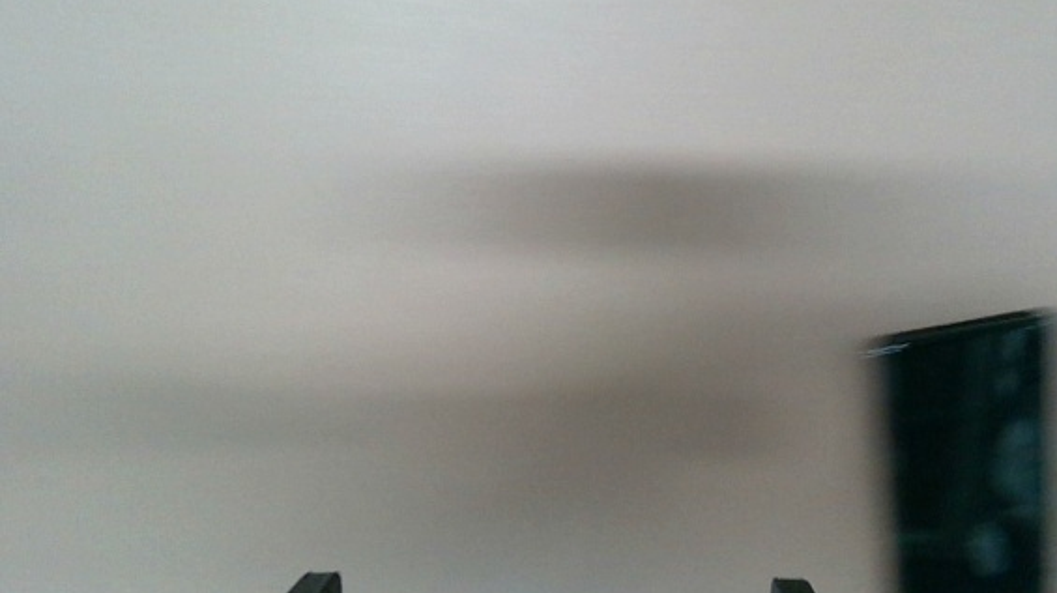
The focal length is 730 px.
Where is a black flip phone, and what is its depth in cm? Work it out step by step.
Position in the image: (966, 395)
Edge pixels: (892, 494), (1046, 474)
Span in the image = √((1046 - 892)² + (494 - 474)²) = 155 px
Physical span ≈ 6.9 cm
Depth = focal length · physical span / span in the image = 730 · 6.9 / 155 = 32.5 cm
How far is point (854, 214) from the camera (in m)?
0.279
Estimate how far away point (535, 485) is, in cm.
31.5
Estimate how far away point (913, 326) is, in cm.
29.5
